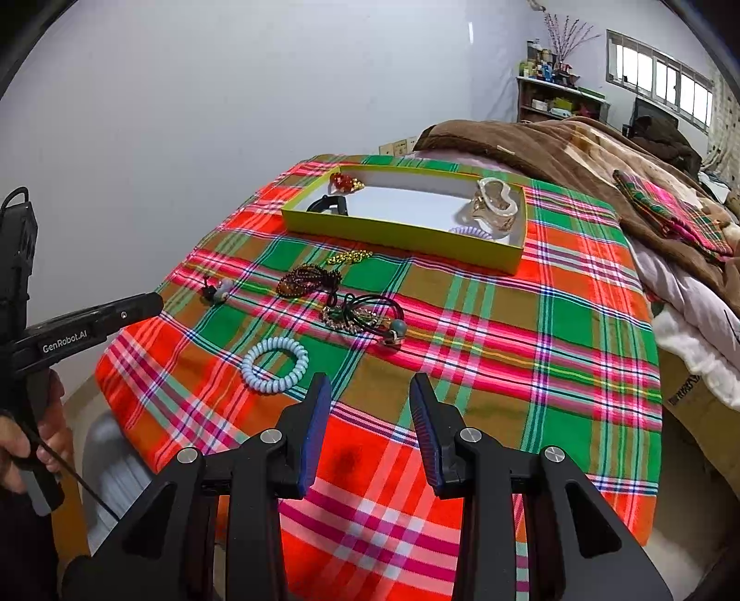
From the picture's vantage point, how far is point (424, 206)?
34.2cm

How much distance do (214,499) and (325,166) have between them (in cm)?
53.9

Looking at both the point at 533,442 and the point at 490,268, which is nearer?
the point at 533,442

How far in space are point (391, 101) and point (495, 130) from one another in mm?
776

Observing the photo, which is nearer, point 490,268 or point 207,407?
point 207,407

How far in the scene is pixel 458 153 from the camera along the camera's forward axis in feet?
1.66

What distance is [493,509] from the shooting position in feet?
0.16

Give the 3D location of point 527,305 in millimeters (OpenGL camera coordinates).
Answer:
(139, 4, -222)

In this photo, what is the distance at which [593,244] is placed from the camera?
0.27 metres

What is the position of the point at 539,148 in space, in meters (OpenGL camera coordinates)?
(0.389, 0.368, -0.482)

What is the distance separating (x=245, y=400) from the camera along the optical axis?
7.58 inches

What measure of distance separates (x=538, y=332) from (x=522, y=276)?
66mm

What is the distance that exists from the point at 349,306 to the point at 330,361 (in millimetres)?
51

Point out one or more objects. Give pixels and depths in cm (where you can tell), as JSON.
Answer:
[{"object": "small dark charm", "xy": [218, 290], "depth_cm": 26.7}, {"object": "dark bead bracelet", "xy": [305, 280]}, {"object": "gold chain", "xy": [349, 257]}, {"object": "plaid cloth", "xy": [532, 333], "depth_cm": 20.4}, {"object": "yellow-green tray", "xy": [398, 234], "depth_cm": 27.4}, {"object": "brown blanket", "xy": [578, 148], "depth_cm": 54.3}]

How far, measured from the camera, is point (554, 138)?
1.745ft

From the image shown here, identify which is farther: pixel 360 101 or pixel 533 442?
pixel 360 101

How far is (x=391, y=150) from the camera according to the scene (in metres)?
1.21

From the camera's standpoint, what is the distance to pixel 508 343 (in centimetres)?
20.2
